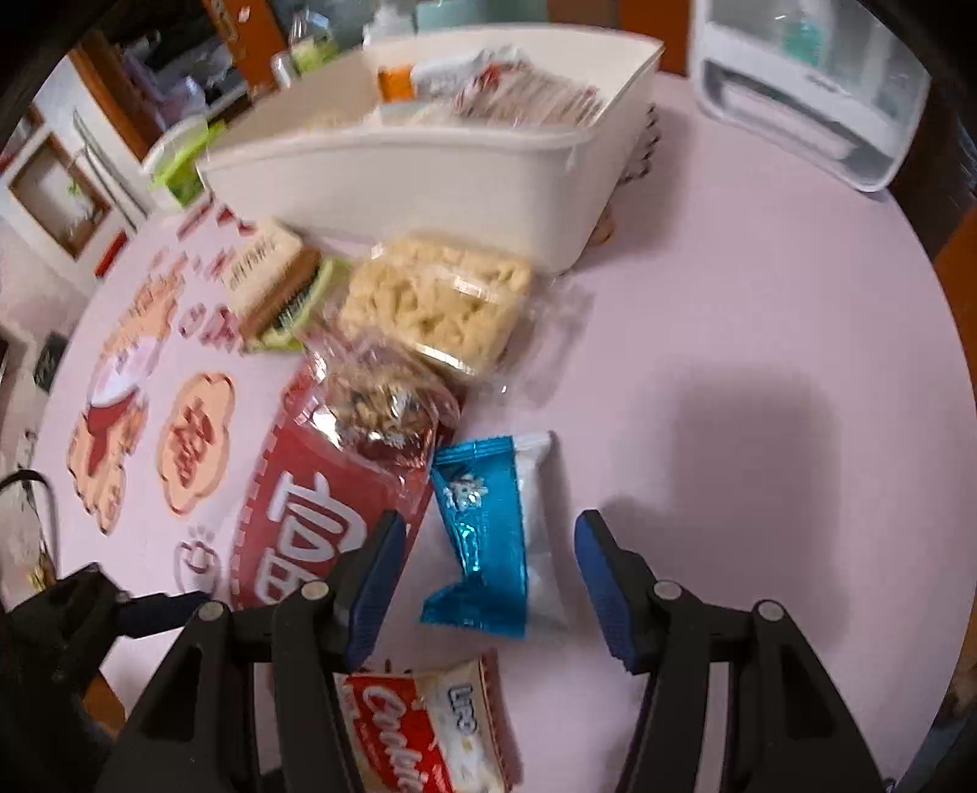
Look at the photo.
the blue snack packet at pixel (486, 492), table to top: 24 mm
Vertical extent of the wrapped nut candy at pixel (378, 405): 31 mm
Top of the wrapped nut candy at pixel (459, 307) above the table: 29 mm
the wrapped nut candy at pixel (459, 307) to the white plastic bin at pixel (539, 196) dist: 55 mm
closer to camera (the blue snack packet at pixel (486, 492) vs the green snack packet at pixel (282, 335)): the blue snack packet
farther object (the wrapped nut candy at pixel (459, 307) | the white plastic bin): the wrapped nut candy
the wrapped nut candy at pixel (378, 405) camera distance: 132 mm
